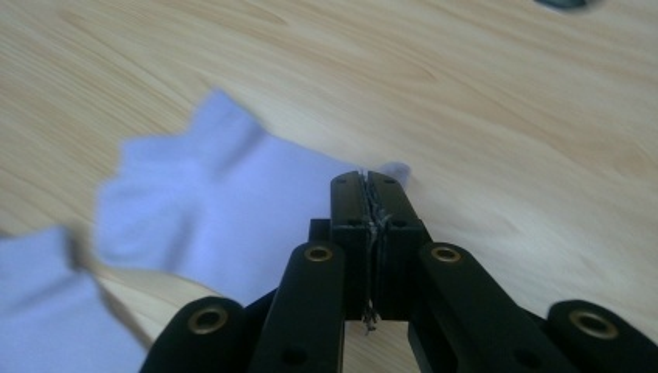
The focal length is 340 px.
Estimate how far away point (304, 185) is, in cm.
17.2
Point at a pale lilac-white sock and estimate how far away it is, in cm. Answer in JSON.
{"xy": [211, 201], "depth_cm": 17.1}
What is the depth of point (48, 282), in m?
0.153
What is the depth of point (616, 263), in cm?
15.2
